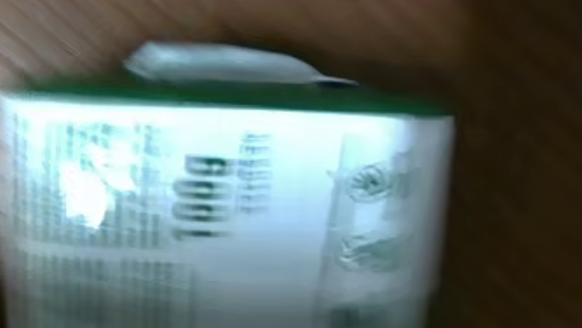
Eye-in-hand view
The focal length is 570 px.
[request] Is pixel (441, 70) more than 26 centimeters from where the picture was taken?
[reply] no
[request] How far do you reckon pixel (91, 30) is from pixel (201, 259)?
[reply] about 4.6 centimeters
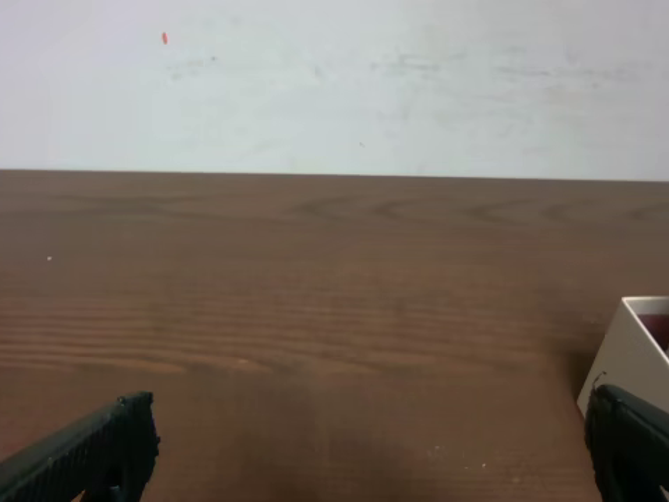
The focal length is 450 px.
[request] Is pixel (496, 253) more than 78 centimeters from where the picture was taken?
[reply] no
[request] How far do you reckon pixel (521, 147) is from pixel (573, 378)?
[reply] about 36.0 centimeters
